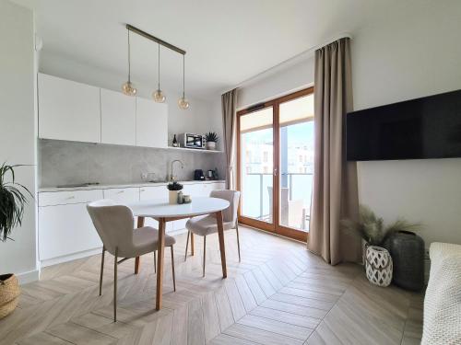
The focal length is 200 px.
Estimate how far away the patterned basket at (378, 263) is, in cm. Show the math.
Endpoints: (379, 246), (379, 286)
Real size ≈ 37.5 cm
Size in the image = 286 − 246 = 40 px
Distance = focal length × real size / size in the image = 200 × 37.5 / 40 = 187.5 cm
